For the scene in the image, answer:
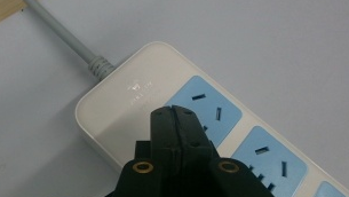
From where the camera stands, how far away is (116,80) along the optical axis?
129 mm

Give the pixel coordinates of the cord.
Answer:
[47, 22]

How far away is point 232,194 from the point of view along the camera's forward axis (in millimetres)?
62

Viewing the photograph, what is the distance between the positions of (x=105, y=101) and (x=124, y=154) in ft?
0.094

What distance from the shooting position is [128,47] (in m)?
0.174

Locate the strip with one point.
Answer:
[134,96]

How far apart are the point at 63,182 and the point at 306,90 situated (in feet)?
0.575

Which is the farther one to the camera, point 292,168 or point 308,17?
point 308,17

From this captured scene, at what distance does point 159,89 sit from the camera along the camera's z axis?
132 millimetres

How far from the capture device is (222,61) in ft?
0.610

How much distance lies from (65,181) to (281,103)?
14.9 centimetres

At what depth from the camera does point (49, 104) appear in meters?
0.144

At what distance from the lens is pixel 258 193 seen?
0.206ft

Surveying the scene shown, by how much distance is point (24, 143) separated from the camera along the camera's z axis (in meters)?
0.131

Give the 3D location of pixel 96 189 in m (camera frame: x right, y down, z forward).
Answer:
(-0.043, 0.050, 0.131)

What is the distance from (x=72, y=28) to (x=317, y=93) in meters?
0.183

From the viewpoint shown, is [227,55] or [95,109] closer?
[95,109]

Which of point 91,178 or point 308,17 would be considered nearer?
point 91,178

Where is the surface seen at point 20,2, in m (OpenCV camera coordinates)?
(-0.126, -0.078, 0.192)
